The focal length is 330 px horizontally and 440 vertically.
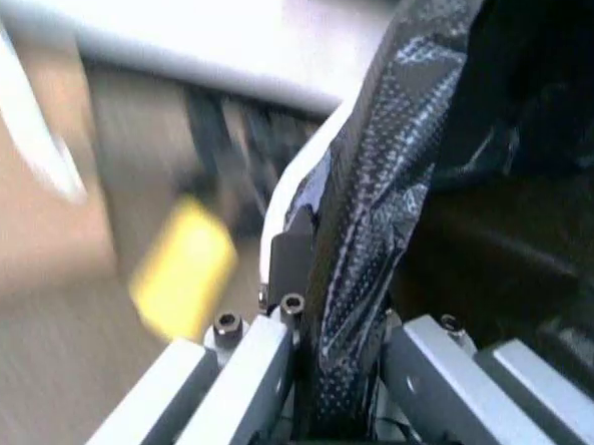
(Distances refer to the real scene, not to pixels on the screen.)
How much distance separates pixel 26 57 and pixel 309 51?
322mm

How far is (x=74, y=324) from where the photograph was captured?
1.041 feet

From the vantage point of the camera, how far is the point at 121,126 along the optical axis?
0.407 m

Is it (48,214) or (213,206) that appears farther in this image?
(213,206)

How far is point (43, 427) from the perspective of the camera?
0.282 m

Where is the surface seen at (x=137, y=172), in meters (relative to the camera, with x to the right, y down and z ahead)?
(-0.200, -0.047, 0.400)

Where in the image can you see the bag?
[379, 183]

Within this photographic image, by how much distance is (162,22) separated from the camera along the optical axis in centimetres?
38.1

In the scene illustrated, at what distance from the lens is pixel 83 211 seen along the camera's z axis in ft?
1.021

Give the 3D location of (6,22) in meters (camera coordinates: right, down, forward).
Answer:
(-0.313, -0.161, 0.337)

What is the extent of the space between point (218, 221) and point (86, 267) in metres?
0.148

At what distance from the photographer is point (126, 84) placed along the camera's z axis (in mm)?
422

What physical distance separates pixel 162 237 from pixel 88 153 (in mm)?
102

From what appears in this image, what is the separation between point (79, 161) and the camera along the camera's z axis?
318 mm

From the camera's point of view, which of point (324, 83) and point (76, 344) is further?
point (324, 83)

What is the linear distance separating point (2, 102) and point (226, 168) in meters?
0.244

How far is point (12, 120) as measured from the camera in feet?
0.902

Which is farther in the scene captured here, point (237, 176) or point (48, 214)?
point (237, 176)
